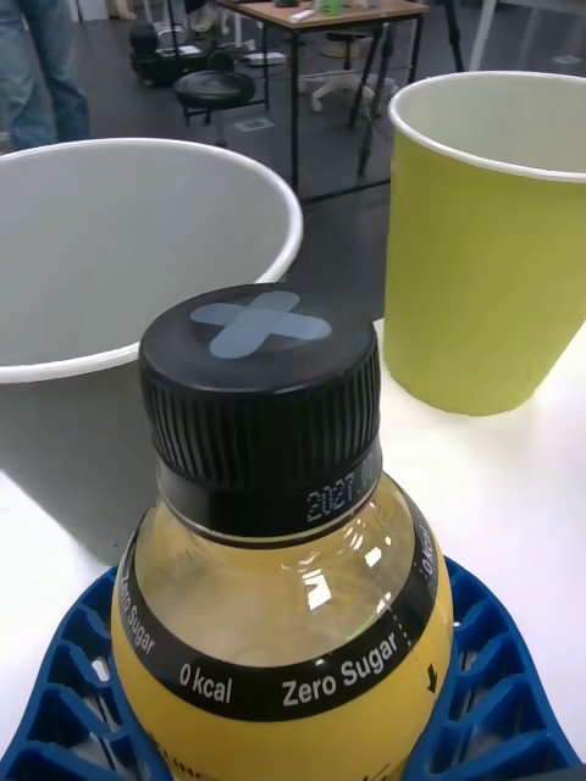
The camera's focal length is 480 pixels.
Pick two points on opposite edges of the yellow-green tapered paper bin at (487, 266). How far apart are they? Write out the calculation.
Physical size ~ 28.3 cm
Edge pixels: (482, 414), (491, 73)
Size in pixels = sqrt((491 - 482)**2 + (414 - 73)**2) = 341 px
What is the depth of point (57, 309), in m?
0.328
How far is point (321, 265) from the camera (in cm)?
186.1
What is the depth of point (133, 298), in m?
0.360
